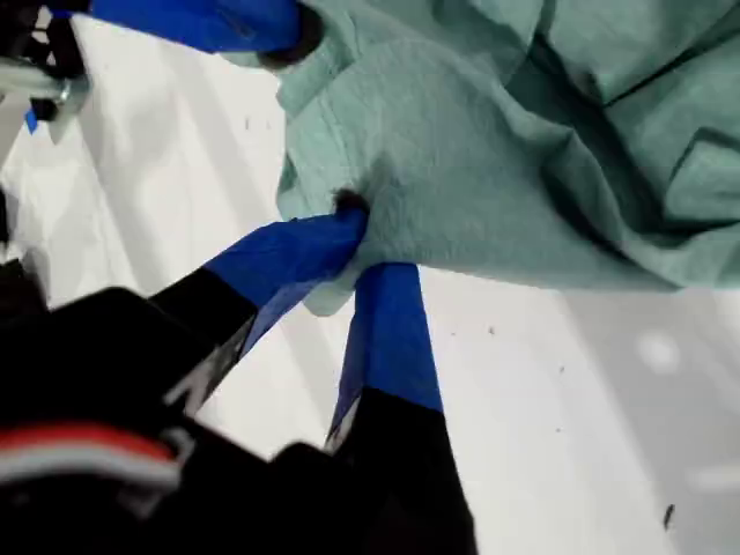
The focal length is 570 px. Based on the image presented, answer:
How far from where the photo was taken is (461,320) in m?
0.306

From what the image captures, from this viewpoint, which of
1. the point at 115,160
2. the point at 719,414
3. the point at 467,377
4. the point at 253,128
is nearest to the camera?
the point at 719,414

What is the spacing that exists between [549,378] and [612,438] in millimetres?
38

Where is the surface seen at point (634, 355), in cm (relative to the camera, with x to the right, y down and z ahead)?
(11.9, 3.5, 25.3)

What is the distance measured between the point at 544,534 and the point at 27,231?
2.188 ft

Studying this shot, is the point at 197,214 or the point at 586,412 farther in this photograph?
the point at 197,214

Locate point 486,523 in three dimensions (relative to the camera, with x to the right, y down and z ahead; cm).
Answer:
(6.5, 13.4, 31.2)

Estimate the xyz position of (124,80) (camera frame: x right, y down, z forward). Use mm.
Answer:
(-219, -179, 517)

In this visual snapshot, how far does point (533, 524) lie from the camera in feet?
0.964

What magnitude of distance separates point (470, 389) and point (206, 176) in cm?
27.6

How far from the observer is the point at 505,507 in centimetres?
30.4

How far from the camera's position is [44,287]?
682mm

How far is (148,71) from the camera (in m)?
0.491

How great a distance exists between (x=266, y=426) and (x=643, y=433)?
274 mm

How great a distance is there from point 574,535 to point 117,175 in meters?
0.485

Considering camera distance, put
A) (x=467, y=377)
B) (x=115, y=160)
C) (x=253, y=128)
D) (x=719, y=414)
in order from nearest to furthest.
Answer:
(x=719, y=414) < (x=467, y=377) < (x=253, y=128) < (x=115, y=160)

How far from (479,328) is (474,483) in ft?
0.289

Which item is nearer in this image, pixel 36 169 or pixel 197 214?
pixel 197 214

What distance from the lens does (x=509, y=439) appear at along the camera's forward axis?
0.298m

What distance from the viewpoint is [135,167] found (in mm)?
522

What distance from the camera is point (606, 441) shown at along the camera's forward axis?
266 mm

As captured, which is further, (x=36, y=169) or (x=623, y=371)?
(x=36, y=169)

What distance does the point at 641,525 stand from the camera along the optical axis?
260mm
